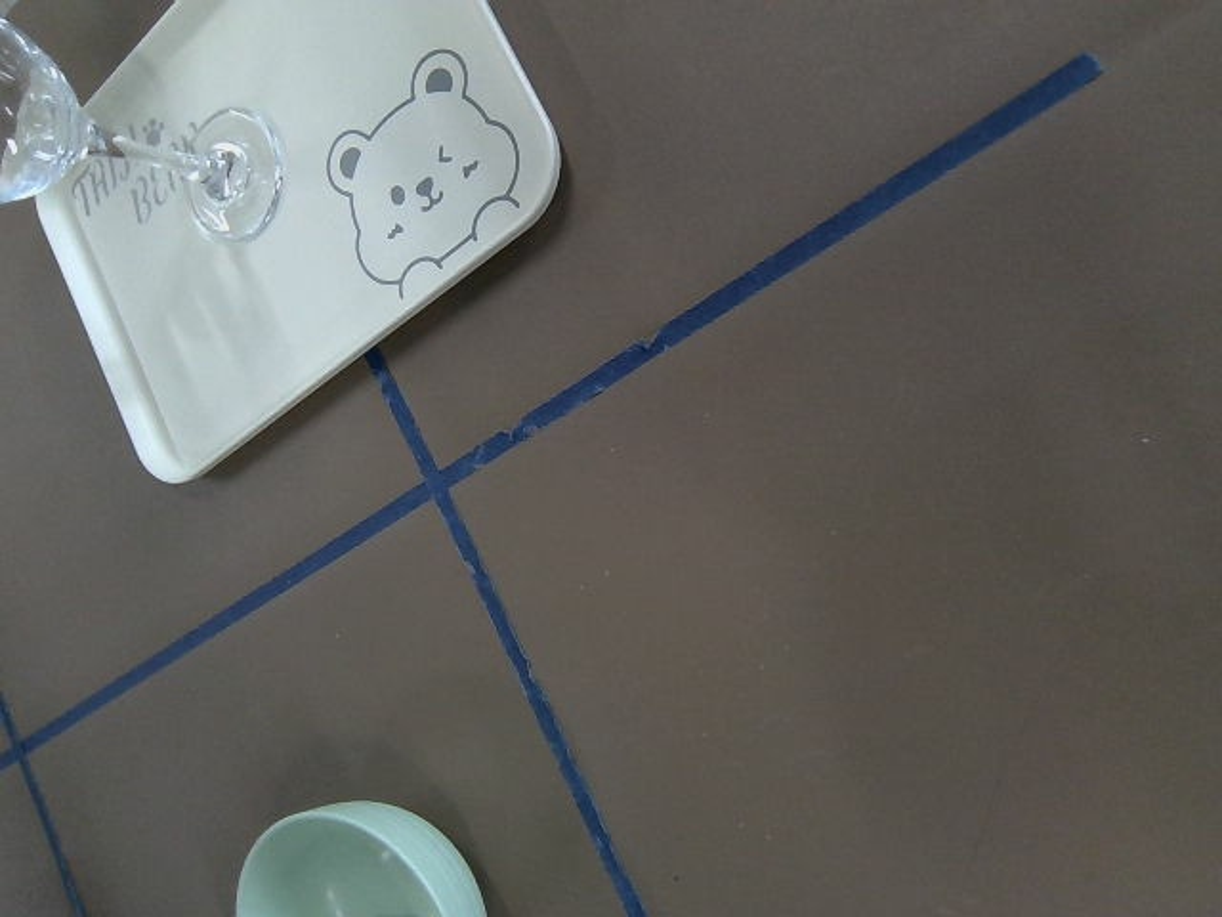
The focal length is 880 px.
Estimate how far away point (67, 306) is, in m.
0.544
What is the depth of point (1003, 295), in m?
0.323
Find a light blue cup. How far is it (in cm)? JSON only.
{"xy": [350, 858], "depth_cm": 45.6}
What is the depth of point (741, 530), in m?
0.371
